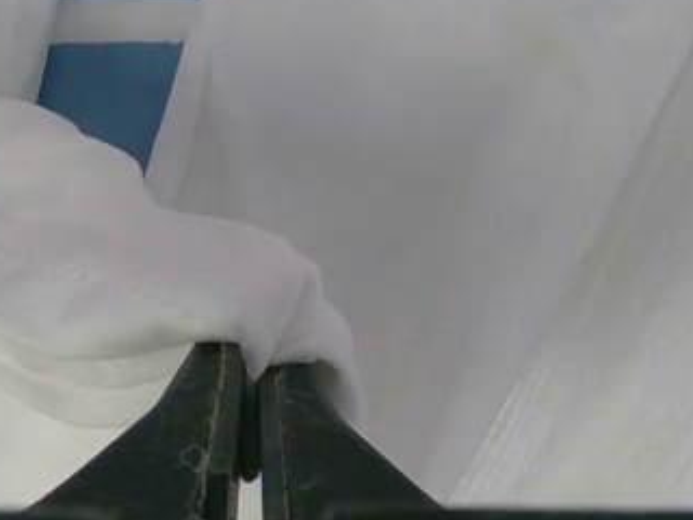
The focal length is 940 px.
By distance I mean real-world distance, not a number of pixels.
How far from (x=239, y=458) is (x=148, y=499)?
28 mm

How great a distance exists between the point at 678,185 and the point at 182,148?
0.410 feet

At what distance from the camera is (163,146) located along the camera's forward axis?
0.828 feet

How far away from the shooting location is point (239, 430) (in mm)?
108

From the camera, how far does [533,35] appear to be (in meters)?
0.225

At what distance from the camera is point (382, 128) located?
0.238m

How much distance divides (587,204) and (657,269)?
0.072 ft

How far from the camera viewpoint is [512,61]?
0.745ft

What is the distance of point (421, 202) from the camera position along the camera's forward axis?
23.8 cm

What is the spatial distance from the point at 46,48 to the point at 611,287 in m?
0.164

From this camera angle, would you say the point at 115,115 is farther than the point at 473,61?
Yes

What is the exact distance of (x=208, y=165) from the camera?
251mm

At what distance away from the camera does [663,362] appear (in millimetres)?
230

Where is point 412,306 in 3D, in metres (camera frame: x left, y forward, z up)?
(-0.016, 0.244, -0.012)

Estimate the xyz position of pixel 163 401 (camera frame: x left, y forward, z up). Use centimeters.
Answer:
(2.2, 10.9, -1.7)

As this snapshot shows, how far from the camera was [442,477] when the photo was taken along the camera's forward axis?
0.249m

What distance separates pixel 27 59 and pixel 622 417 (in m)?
0.185

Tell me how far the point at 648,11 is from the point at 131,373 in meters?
0.147

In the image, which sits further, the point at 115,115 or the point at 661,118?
the point at 115,115

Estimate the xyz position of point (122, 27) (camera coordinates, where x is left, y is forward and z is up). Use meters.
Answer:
(0.061, 0.250, 0.063)
